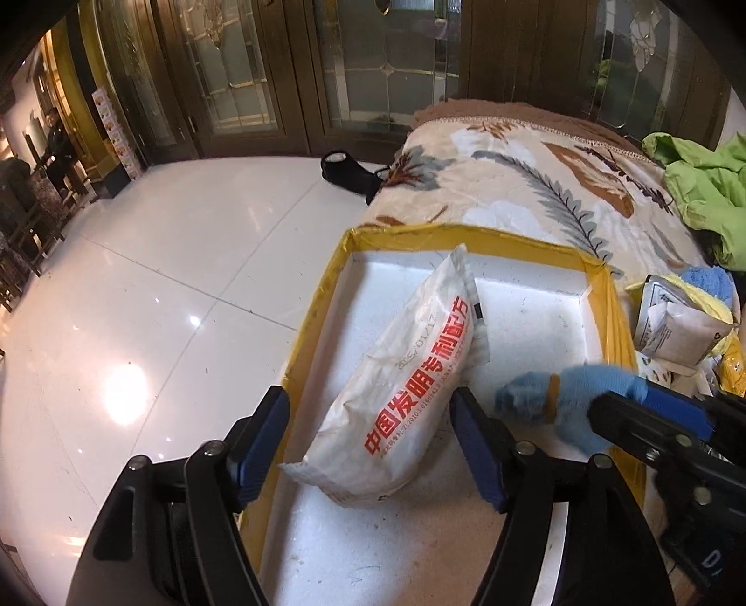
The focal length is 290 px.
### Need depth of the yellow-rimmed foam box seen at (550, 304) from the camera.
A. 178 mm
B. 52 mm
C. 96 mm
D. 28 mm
A

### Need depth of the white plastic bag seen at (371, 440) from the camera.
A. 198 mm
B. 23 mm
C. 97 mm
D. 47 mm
C

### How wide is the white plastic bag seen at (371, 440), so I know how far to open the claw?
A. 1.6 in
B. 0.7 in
A

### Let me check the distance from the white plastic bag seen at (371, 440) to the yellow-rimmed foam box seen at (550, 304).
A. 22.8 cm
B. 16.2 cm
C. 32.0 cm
B

